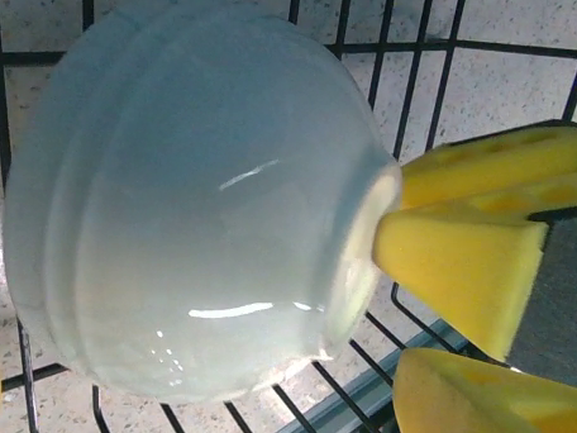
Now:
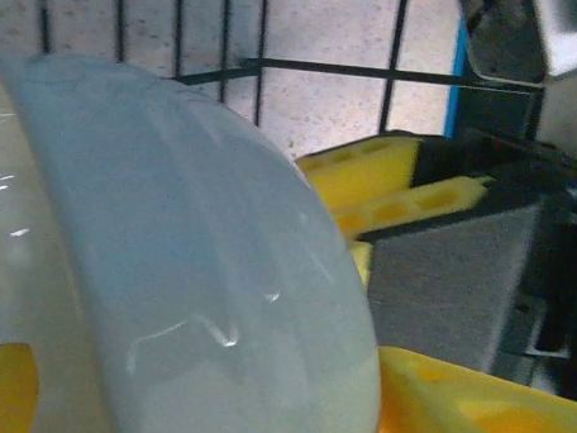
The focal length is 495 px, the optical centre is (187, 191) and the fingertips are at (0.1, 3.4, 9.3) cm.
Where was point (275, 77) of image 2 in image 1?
[435, 61]
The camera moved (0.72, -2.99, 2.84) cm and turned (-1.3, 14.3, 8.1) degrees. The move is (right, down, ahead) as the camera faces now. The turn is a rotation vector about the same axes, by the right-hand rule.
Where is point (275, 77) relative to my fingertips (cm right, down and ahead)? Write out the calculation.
Match in image 1: (435, 61)
Lens distortion: small
With the camera's turn undone = (435, 61) rotated by (1.3, -14.3, -8.1) degrees = (277, 37)
Parallax in y = 37 - 77 = -40 px
Pixels from centre = 37 - 191 = -154 px
Depth = (focal length · move down - pixels from centre · move ahead) / parallax = (495 · (-2.99) - (-154) · 2.84) / (-40) = (-1480.05 - (-437.36)) / (-40) = -1042.69 / (-40) = 26.1 cm
Right of the camera = (x - centre x) · depth / focal length = (275 - 187) · 26.1 / 495 = 4.6 cm
Down from the camera = (y - centre y) · depth / focal length = (77 - 191) · 26.1 / 495 = -6.0 cm
Offset = (right, down, depth) - fingertips = (4.6, -6.0, 26.1) - (0.1, 3.4, 9.3) = (4.5, -9.4, 16.8) cm
Between the fingers? no
